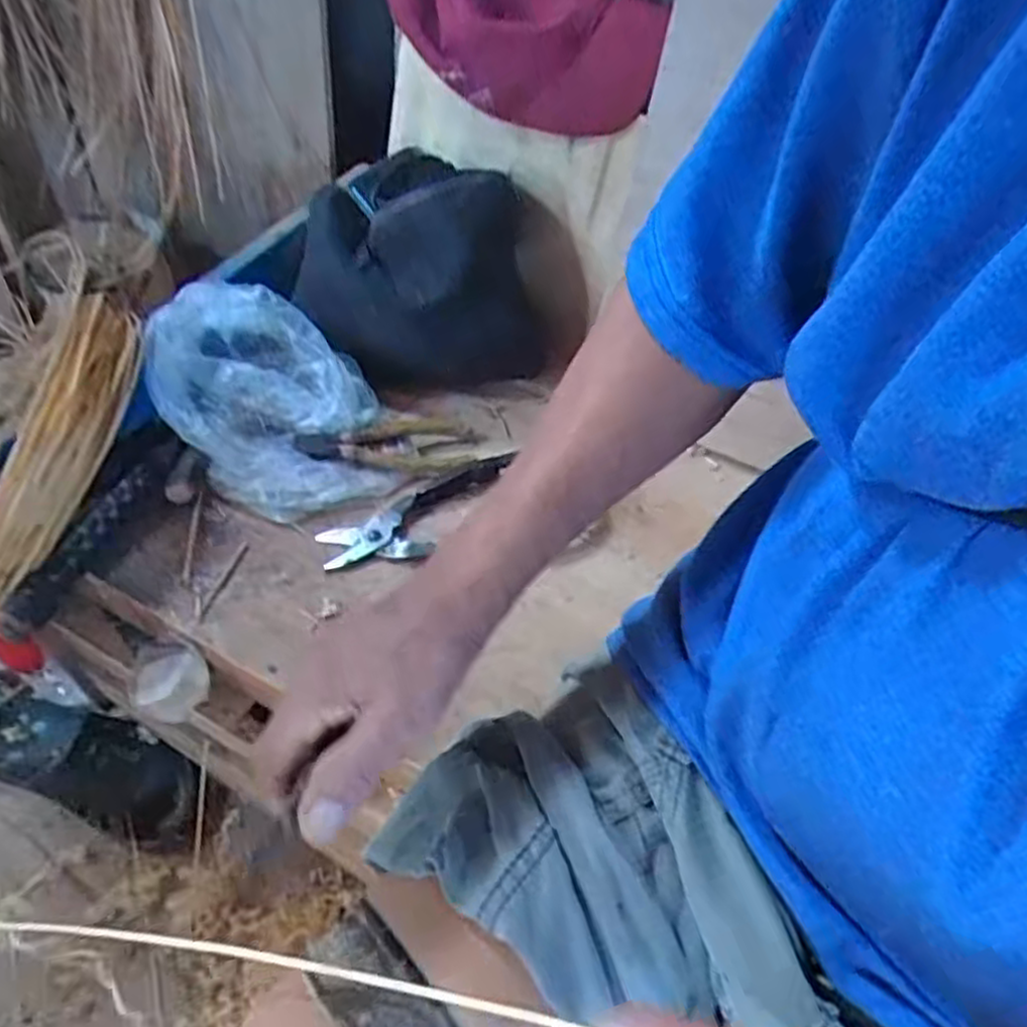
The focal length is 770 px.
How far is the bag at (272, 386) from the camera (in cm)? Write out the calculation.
Edge pixels: (179, 290), (351, 503)
Real size ≈ 22.2 cm
Size in pixels = √((351 - 179)² + (503 - 290)²) = 274 px
Distance = focal length × real size / size in pixels = 770 × 22.2 / 274 = 62.4 cm
